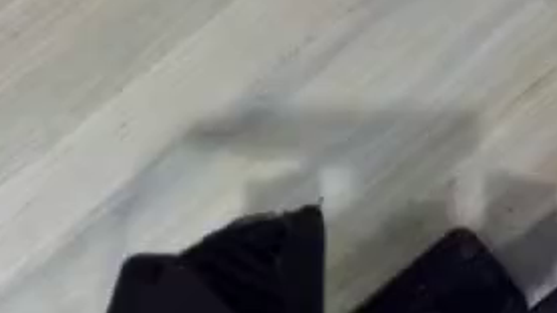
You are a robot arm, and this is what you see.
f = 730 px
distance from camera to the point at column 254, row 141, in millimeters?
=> Approx. 454 mm
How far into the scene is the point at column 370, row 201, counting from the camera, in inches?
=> Approx. 17.9 in
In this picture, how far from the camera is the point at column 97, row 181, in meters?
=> Approx. 0.456 m
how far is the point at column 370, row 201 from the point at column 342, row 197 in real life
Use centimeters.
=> Approx. 1.8 cm
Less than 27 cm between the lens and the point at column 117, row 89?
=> Nope
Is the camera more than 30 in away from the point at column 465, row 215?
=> Nope
